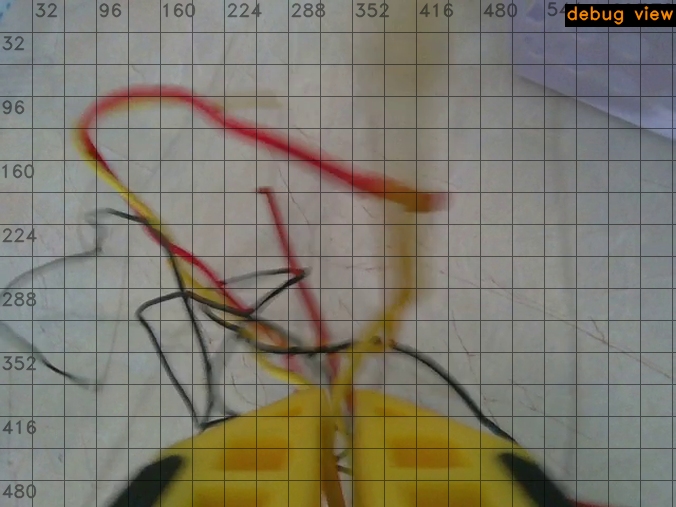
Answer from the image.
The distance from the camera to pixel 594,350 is twelve centimetres.
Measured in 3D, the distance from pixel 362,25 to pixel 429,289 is fourteen centimetres.
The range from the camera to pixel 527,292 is fourteen centimetres.
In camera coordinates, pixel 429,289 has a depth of fifteen centimetres.
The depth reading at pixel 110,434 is nineteen centimetres.
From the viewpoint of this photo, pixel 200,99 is twenty-four centimetres away.
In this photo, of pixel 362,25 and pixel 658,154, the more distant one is pixel 362,25.
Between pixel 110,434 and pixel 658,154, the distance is twenty-four centimetres.
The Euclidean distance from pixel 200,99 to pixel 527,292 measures twenty centimetres.
